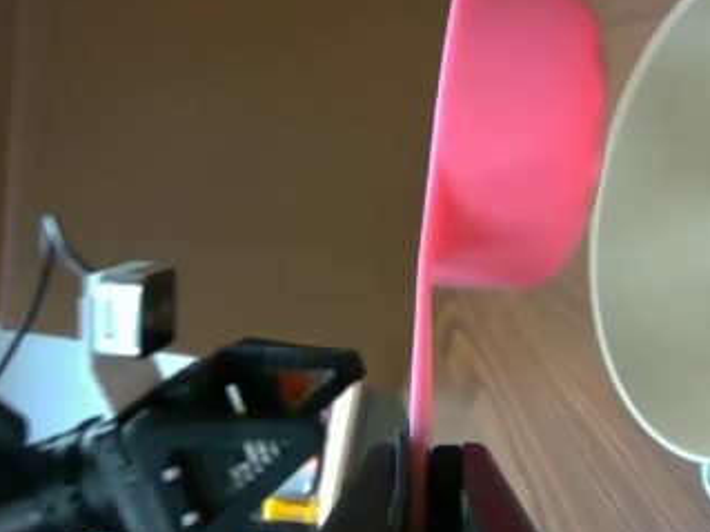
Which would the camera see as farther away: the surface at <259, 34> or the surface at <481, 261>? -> surface at <259, 34>
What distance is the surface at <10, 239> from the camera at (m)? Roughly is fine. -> 1.06
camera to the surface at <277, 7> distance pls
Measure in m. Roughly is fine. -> 0.95
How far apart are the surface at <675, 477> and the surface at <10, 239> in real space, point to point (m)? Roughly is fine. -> 0.95
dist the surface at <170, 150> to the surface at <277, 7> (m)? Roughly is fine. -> 0.24
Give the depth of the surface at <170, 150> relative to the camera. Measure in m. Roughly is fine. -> 1.01
